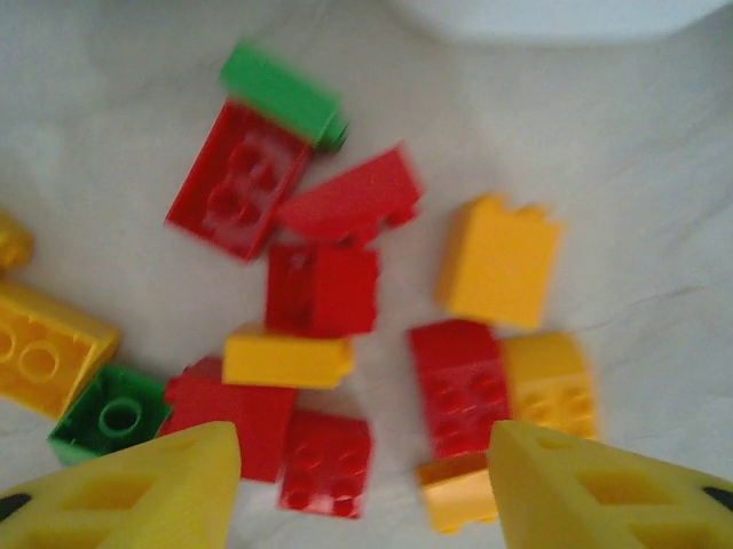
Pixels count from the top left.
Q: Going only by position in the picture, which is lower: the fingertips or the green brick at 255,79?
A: the fingertips
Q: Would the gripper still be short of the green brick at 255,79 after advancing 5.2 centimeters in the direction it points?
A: yep
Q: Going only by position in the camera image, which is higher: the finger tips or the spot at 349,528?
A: the finger tips
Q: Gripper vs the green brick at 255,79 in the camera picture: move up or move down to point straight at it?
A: up
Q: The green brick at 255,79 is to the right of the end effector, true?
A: nope
